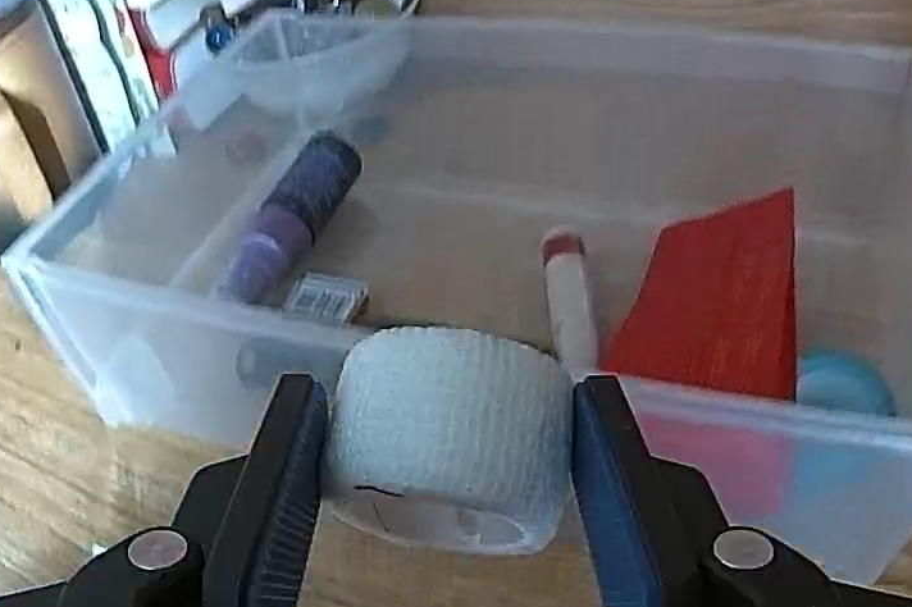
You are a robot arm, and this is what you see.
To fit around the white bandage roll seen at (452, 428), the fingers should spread three centimetres.
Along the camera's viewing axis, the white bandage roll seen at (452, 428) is ten centimetres out.
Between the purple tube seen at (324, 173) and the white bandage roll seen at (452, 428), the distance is twenty-one centimetres.
